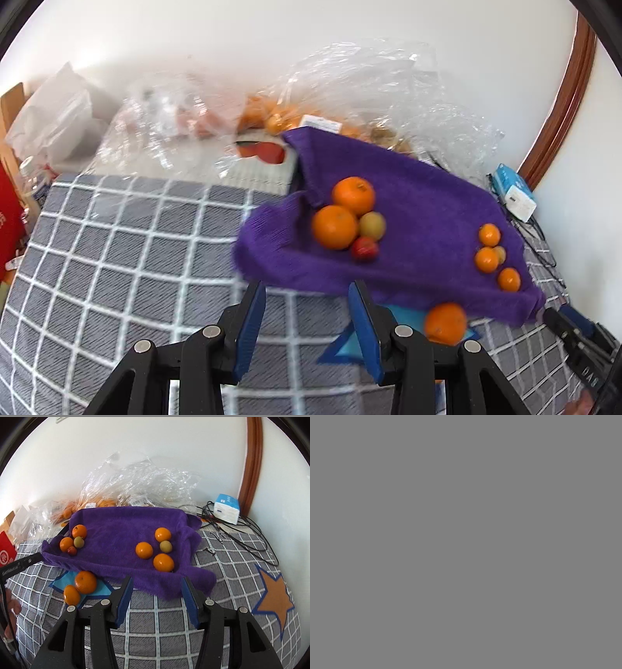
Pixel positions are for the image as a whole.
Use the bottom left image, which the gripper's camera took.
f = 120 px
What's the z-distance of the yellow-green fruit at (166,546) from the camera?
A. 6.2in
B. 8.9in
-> B
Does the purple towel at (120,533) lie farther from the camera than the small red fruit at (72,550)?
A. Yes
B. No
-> A
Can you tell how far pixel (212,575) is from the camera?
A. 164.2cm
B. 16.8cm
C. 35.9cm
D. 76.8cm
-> B
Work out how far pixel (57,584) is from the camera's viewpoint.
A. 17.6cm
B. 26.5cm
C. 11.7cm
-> A
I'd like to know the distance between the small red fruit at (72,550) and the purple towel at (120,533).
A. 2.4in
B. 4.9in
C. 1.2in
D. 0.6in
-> B
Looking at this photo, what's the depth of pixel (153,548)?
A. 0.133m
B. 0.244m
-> B
